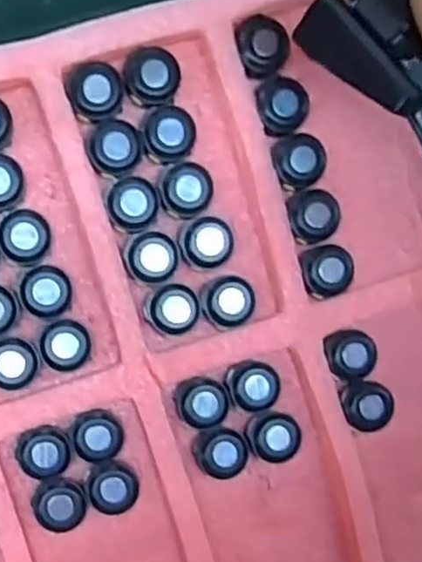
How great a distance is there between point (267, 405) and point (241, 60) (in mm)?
189

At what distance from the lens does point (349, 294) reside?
39.5cm

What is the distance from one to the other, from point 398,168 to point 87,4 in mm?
199

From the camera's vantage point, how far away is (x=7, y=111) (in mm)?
353

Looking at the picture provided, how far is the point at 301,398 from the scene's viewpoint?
0.39 m

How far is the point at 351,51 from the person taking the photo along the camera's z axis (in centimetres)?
35.0

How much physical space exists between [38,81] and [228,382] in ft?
0.62

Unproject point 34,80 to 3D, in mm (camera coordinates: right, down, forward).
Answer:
(-93, -103, 355)

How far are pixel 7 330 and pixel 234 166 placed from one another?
0.507 ft

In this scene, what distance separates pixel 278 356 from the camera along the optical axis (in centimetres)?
39.1

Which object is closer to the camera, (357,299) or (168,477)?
(168,477)

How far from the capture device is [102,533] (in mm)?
353

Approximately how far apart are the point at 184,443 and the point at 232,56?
0.697 ft

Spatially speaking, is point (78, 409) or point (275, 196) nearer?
point (78, 409)

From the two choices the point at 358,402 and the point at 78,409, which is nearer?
the point at 78,409

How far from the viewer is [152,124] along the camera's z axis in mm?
367

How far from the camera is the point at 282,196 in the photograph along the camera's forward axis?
38.6cm

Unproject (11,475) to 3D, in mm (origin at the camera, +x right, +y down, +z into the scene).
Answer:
(-109, 107, 343)

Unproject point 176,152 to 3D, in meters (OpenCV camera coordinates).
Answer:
(-0.020, -0.067, 0.372)

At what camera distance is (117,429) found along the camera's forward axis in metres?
0.35

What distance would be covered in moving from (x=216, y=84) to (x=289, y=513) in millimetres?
247
